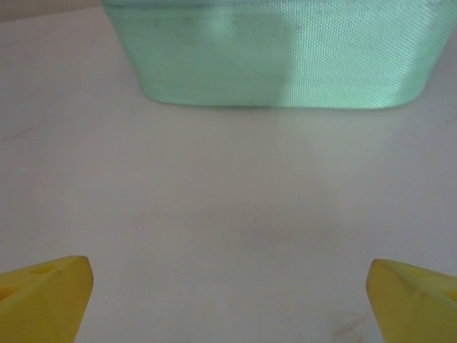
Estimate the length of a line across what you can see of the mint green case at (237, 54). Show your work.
Real size ≈ 19.2 cm
Edge pixels: (127, 54), (438, 54)
Size in pixels = 438 − 127 = 311 px
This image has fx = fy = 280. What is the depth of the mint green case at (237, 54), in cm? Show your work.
Depth = focal length × real size ÷ size in pixels = 280 × 19.2 ÷ 311 = 17.3 cm
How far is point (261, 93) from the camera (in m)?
0.190
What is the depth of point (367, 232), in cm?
14.4
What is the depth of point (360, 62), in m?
0.162
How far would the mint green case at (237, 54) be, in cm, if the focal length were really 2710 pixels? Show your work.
Depth = focal length × real size ÷ size in pixels = 2710 × 19.2 ÷ 311 = 167.3 cm
